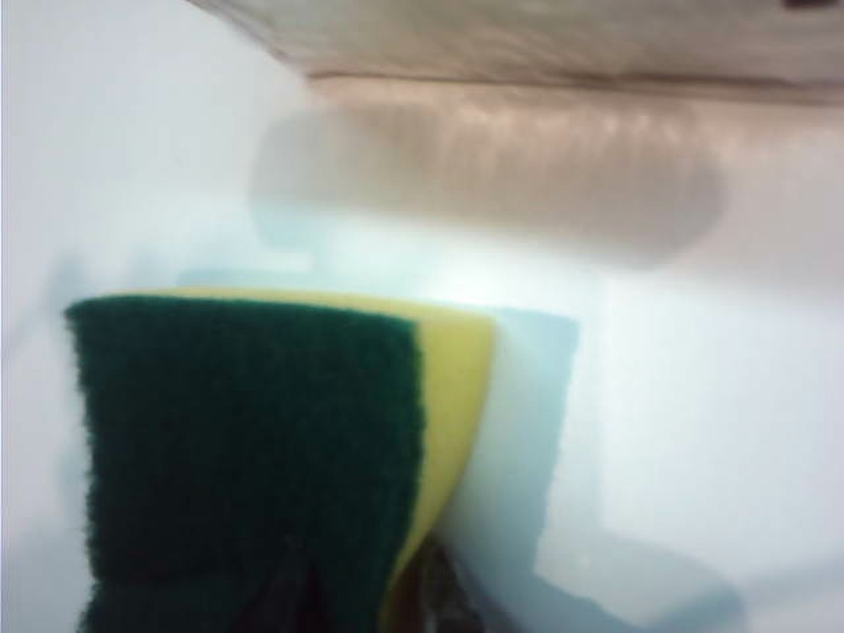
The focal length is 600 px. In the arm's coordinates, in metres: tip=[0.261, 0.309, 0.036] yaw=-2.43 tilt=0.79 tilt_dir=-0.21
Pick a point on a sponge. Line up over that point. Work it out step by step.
Sponge: at (252, 447)
Spot straight below the gripper: (373, 547)
Offset right in the image: about -0.019 m
Offset up in the image: about 0.015 m
Image right, in the arm's axes = (cos(yaw), sin(yaw)) = (cos(-2.43), sin(-2.43)) = (-0.757, -0.653)
Image up, in the arm's axes = (-sin(yaw), cos(yaw)) = (0.653, -0.757)
Move = offset right * image right + offset up * image up = -0.019 * (-0.757, -0.653) + 0.015 * (0.653, -0.757) = (0.024, 0.001) m
Goal = tip + move = (0.261, 0.309) + (0.024, 0.001) = (0.285, 0.310) m
Distance to move = sqrt(0.024^2 + 0.001^2) = 0.024 m
Lined up to begin with (within 0.02 m)? 0.024 >= 0.02, so no
